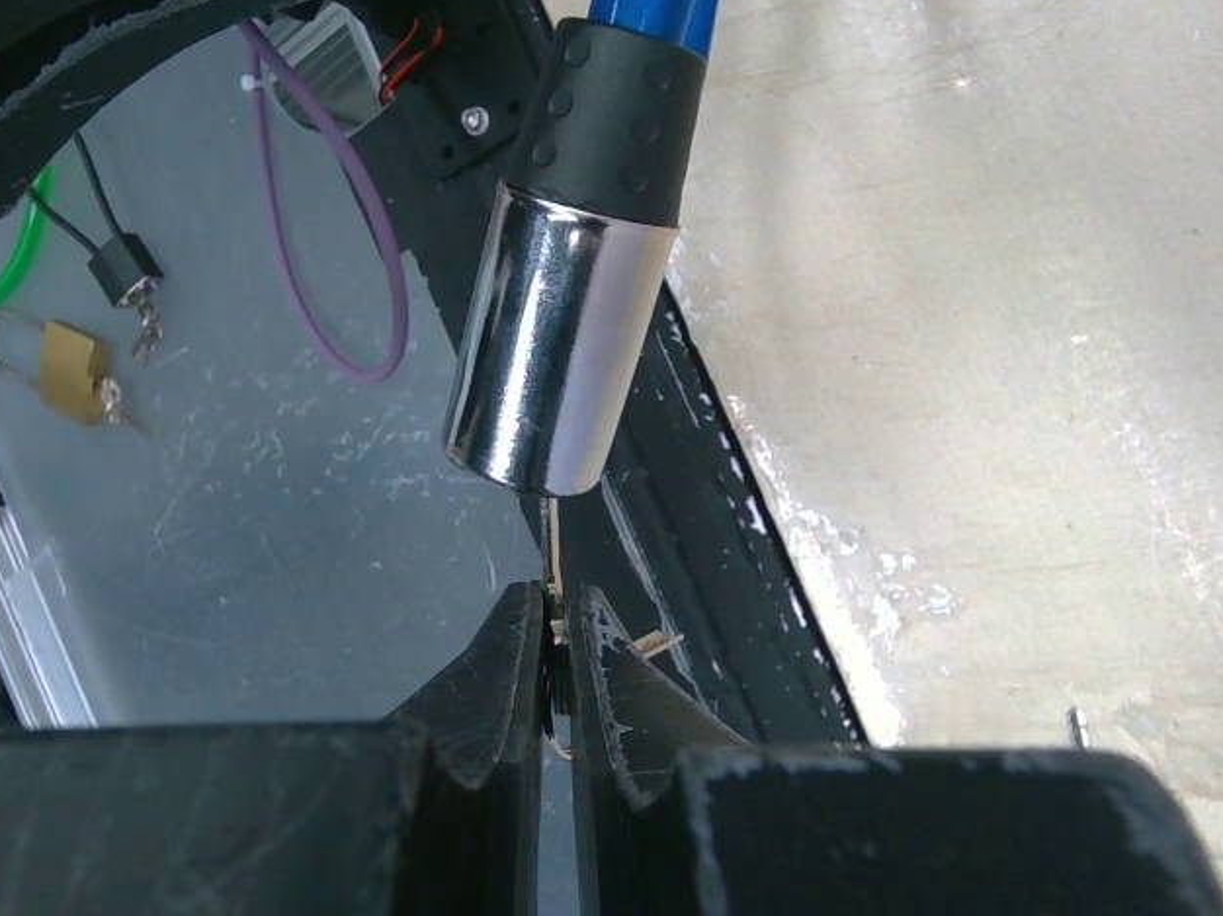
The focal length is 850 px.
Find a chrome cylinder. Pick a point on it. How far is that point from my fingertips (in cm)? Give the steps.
Where the fingertips would meet: at (559, 609), depth ≈ 14.8 cm
Chrome cylinder: at (569, 280), depth ≈ 10.4 cm
Forward = object depth − fingertip depth = 10.4 − 14.8 = -4.4 cm
Right of the fingertips ≈ 0.2 cm
Down from the fingertips ≈ -4.8 cm
Total distance = √(forward² + right² + down²) = √((-4.4)² + 0.2² + (-4.8)²) = 6.5 cm
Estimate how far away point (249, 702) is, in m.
0.54
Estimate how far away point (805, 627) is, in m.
0.39
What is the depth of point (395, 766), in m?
0.03
